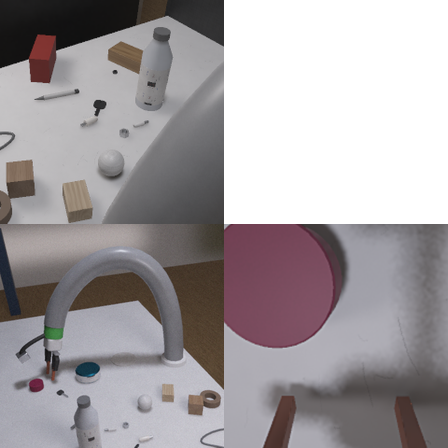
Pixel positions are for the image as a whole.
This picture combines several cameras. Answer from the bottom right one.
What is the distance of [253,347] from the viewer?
0.11m

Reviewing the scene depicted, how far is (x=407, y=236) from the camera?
0.292 feet

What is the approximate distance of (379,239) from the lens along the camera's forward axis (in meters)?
0.09

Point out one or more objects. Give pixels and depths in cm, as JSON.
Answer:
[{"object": "cylinder", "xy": [272, 280], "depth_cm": 7.9}]

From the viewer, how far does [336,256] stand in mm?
95

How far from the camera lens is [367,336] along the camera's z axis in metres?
0.10

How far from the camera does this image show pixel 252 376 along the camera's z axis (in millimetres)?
119

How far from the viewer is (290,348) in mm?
111
